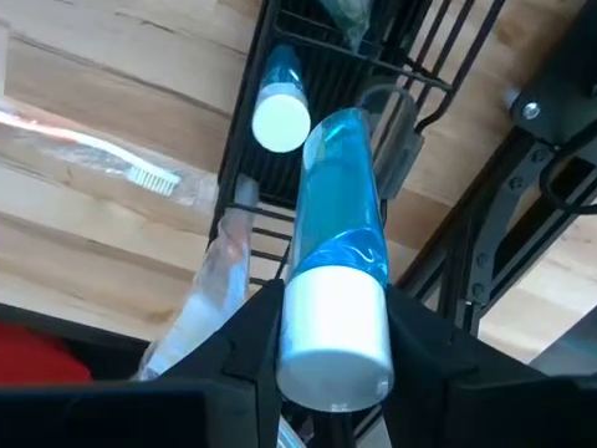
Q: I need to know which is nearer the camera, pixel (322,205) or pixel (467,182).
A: Pixel (322,205).
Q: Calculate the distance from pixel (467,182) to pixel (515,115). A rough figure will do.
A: 0.06m.
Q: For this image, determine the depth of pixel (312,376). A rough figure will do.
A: 0.08m.
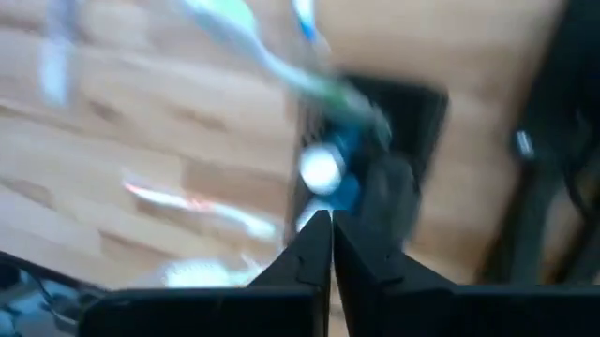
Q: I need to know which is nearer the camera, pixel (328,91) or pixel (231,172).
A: Pixel (328,91).
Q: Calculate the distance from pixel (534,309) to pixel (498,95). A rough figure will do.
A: 0.23m.
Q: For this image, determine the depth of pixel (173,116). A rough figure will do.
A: 0.30m.
